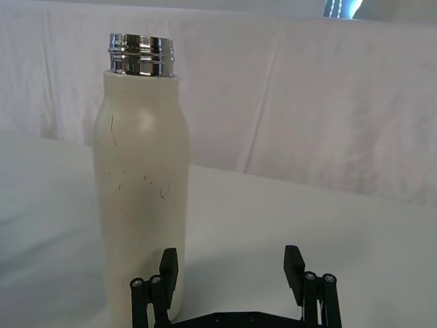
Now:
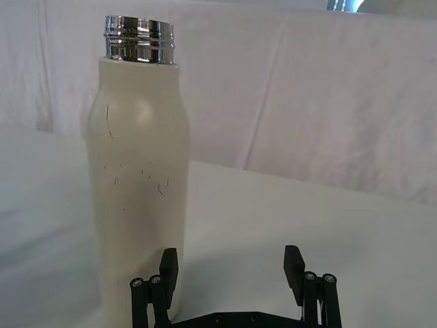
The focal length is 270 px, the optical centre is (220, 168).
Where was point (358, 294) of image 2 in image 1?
[355, 293]
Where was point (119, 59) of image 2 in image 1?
[122, 73]
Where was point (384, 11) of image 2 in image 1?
[380, 17]
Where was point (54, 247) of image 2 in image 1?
[60, 250]
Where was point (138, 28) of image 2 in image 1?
[140, 44]
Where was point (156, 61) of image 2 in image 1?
[157, 74]
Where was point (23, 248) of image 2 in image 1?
[30, 251]
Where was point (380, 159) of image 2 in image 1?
[378, 161]
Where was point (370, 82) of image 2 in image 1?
[366, 86]
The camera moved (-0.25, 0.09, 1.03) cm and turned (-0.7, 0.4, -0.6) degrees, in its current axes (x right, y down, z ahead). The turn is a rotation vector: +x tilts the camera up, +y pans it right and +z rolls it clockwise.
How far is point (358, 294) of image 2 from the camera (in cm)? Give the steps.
In image 1: (355, 293)
Lens distortion: small
Corrected for the turn = (355, 293) rotated by (0.7, -0.4, 0.6) degrees = (351, 290)
Disparity in x = 351 - 358 = -7 px, too small to triangulate
Estimated depth: about 27.4 cm
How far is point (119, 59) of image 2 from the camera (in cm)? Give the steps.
In image 1: (122, 73)
Lens distortion: small
Corrected for the turn = (122, 73) rotated by (0.7, -0.4, 0.6) degrees = (120, 68)
Disparity in y = 68 - 59 = 9 px, too small to triangulate
Estimated depth: about 14.0 cm
